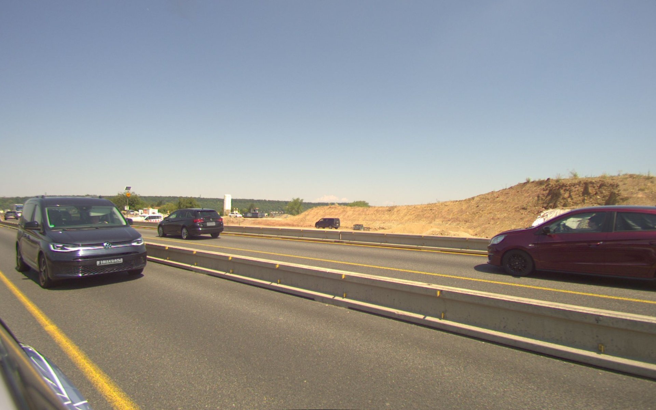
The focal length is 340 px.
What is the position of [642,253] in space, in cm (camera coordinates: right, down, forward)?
(549, 83, 586)

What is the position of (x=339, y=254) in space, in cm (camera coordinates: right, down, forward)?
(53, 157, 1086)

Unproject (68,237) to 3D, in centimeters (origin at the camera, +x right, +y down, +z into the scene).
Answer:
(-559, 73, 748)

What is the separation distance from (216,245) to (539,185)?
4180cm

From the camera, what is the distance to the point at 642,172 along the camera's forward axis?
3360cm

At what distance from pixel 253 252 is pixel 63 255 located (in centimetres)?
531

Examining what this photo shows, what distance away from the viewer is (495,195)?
47.3 meters

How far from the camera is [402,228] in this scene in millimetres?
48454

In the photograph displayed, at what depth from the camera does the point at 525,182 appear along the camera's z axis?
4450cm

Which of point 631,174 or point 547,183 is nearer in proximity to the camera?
point 631,174

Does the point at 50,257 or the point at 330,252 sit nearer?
the point at 50,257

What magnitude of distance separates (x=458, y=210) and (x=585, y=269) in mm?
47046

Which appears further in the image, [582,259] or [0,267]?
[0,267]

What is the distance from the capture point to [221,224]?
52.9ft

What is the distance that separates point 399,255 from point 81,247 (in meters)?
8.25

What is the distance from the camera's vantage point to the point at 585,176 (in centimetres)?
3773

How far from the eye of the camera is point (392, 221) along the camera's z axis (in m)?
60.0

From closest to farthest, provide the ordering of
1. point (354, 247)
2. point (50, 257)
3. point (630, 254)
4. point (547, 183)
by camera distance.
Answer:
1. point (630, 254)
2. point (50, 257)
3. point (354, 247)
4. point (547, 183)

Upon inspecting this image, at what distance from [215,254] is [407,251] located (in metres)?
6.38

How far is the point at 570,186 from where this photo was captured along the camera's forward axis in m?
35.4

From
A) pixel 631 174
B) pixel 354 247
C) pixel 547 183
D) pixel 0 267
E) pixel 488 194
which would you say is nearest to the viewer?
pixel 0 267

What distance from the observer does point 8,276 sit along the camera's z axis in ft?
25.6

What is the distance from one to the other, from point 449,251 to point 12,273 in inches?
469
